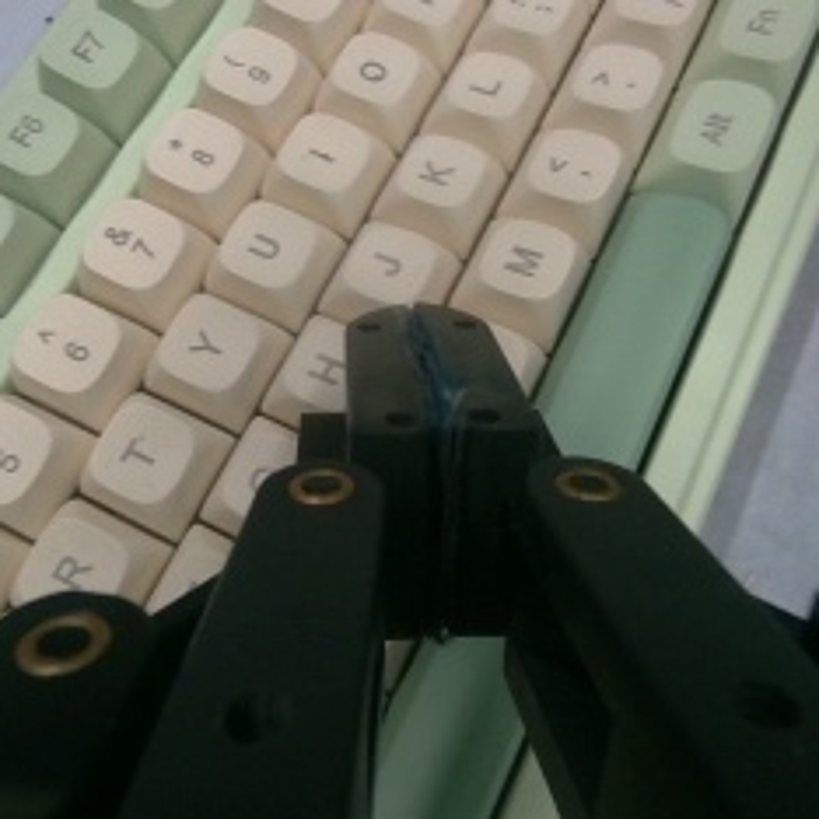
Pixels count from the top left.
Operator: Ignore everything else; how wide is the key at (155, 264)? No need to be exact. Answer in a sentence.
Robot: In reality, the key at (155, 264) is 2 centimeters wide.
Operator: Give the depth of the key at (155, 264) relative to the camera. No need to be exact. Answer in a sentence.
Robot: The key at (155, 264) appears at a camera distance of 12 centimeters.
